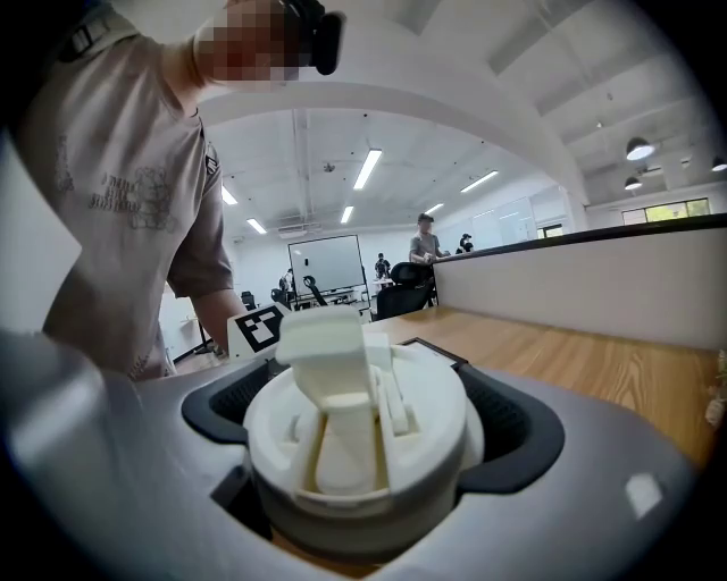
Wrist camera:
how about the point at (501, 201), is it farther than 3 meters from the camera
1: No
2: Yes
2

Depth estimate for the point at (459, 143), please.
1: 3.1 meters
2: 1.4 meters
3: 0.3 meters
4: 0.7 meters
1

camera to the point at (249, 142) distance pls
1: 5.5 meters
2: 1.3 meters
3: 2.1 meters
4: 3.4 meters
3

